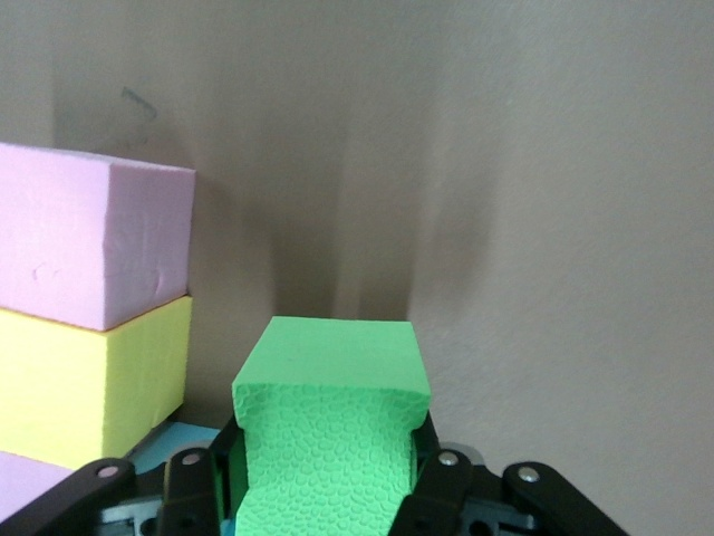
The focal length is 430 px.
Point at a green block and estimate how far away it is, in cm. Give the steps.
Position in the image: (330, 393)
Opposite edges: (241, 426), (417, 426)
Apparent span = 417 - 241 = 176 px
Physical span ≈ 5.3 cm
Distance from the camera = focal length × physical span / apparent span = 430 × 5.3 / 176 = 12.9 cm
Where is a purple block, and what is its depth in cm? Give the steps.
Position in the image: (95, 228)
Opposite edges: (85, 326), (98, 155)
Apparent span = √((98 - 85)² + (326 - 155)²) = 171 px
Physical span ≈ 6.3 cm
Distance from the camera = focal length × physical span / apparent span = 430 × 6.3 / 171 = 15.8 cm
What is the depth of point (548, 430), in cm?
20.6
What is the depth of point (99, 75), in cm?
20.3
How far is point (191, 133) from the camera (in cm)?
20.2
